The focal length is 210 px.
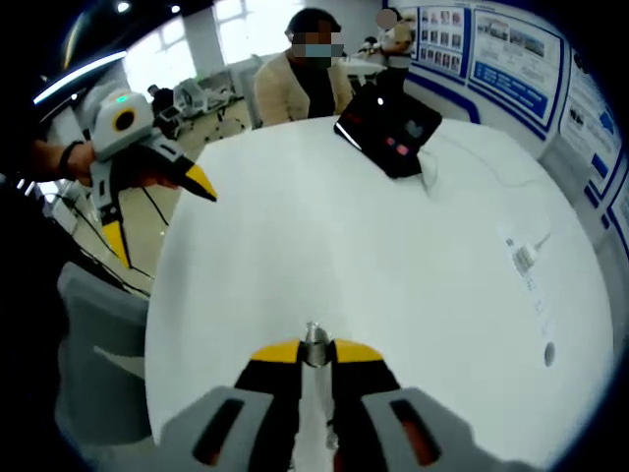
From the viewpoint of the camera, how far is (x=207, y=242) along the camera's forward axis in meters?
0.281

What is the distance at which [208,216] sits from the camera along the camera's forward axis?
1.023 ft

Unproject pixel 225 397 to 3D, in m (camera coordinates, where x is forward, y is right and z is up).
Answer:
(0.048, -0.030, -0.050)

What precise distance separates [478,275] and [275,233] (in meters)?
0.287

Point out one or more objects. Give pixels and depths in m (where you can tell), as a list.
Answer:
- tablet (393,128): 0.314 m
- white power strip (521,257)
- small spring (314,339)

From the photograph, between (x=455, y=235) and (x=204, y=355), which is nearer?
(x=204, y=355)

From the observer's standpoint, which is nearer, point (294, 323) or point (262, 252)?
point (294, 323)

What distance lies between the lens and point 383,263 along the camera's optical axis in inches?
9.51

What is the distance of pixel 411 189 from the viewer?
310 mm

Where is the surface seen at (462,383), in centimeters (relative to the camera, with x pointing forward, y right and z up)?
(14.5, 16.0, -15.5)

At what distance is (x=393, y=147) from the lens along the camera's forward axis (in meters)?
0.317

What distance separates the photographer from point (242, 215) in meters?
0.304

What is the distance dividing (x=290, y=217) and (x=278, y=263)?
7.4cm

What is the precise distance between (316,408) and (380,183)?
1.076 ft

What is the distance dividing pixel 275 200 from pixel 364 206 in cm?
13.7

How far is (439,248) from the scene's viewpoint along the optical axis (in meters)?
0.245

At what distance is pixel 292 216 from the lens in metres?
0.293
